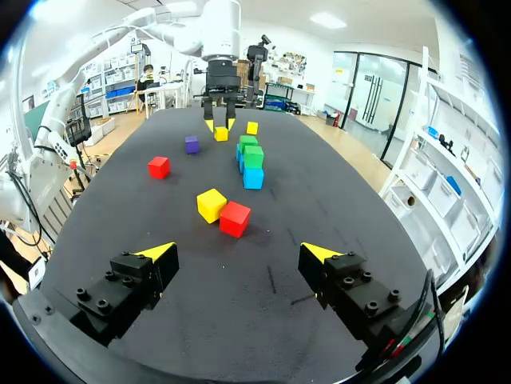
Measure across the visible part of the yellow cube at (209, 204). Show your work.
Real span ~ 3.9 cm
Opposite edges: (200, 213), (221, 195)
Apparent span = sqrt((221 - 200)**2 + (213 - 195)**2) = 28 px
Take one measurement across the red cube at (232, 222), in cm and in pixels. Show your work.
Real span ~ 3.9 cm
Opposite edges: (228, 233), (240, 205)
Apparent span = sqrt((240 - 228)**2 + (233 - 205)**2) = 30 px
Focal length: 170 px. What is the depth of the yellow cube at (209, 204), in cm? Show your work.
Depth = focal length * real span / apparent span = 170 * 3.9 / 28 = 23.7 cm
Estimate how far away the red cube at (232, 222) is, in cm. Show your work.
Depth = focal length * real span / apparent span = 170 * 3.9 / 30 = 22.1 cm
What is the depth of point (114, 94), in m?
2.91
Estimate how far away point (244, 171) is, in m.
0.29
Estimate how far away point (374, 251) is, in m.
0.20
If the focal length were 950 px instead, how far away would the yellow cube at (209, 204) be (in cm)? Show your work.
Depth = focal length * real span / apparent span = 950 * 3.9 / 28 = 132.3 cm
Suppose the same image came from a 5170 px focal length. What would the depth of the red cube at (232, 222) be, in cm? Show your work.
Depth = focal length * real span / apparent span = 5170 * 3.9 / 30 = 672.1 cm
